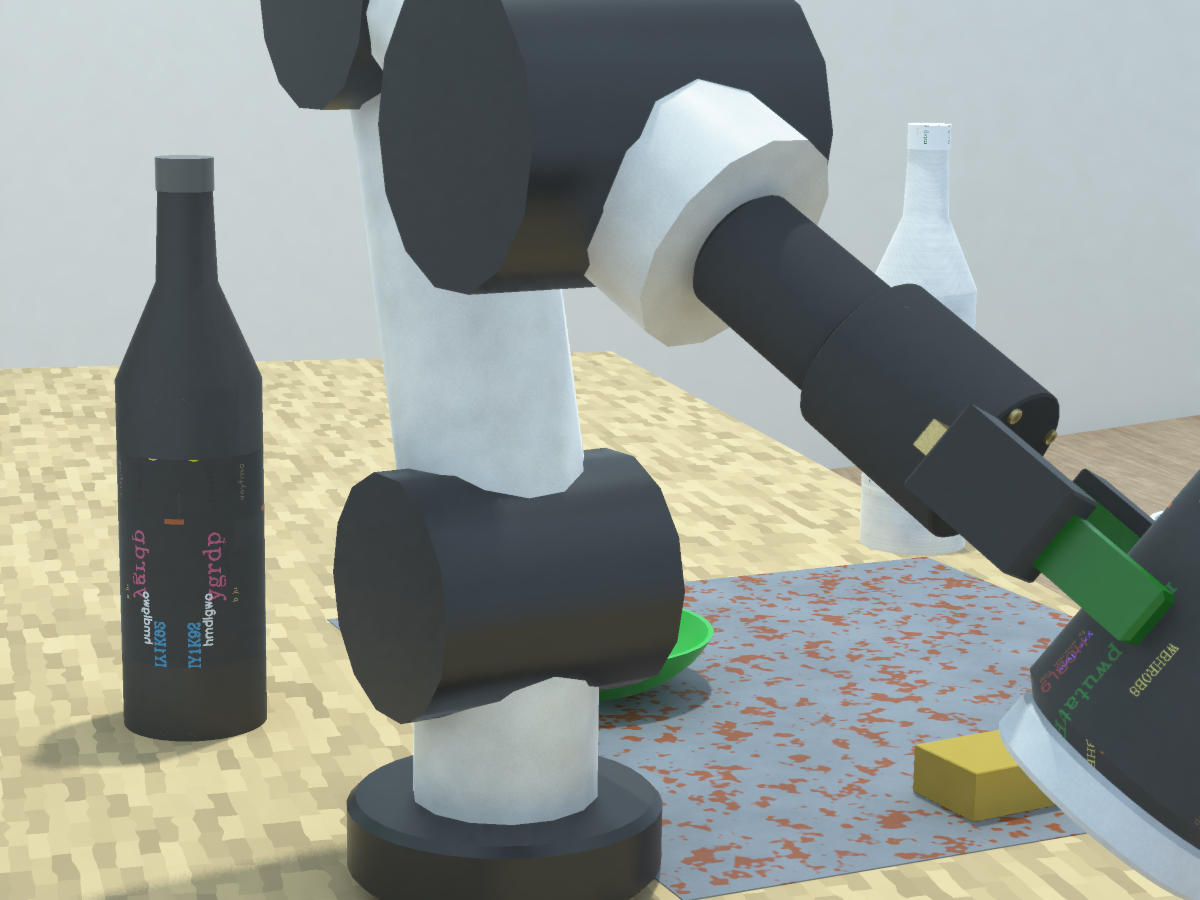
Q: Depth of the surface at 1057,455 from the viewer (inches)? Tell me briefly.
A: 225.3 inches or so.
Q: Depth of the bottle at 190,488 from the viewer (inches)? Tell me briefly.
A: 45.8 inches or so.
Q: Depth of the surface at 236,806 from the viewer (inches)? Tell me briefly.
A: 43.2 inches or so.
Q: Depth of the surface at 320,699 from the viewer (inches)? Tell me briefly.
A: 49.8 inches or so.
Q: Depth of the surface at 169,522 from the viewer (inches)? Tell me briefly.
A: 46.0 inches or so.
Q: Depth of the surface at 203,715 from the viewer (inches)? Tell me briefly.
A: 46.8 inches or so.
